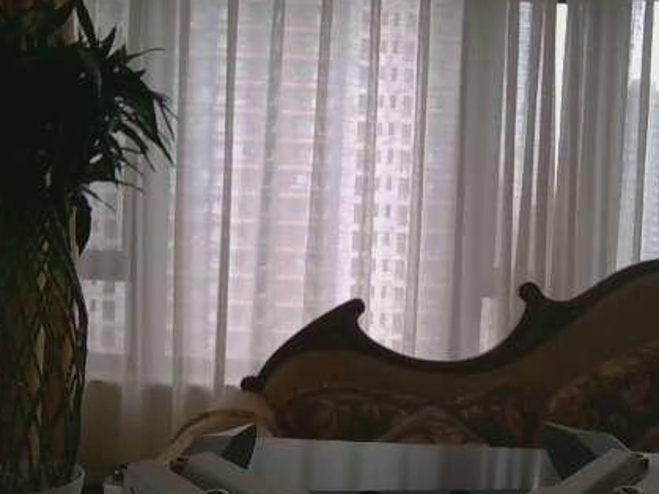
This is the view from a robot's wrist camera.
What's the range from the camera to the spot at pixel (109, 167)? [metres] 1.927 metres
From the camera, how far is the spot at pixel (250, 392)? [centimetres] 188.0 centimetres
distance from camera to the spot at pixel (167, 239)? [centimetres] 254.9 centimetres
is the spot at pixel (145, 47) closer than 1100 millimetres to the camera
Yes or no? No
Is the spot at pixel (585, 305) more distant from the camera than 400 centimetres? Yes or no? No
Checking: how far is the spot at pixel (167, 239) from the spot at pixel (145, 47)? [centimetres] 75.6 centimetres
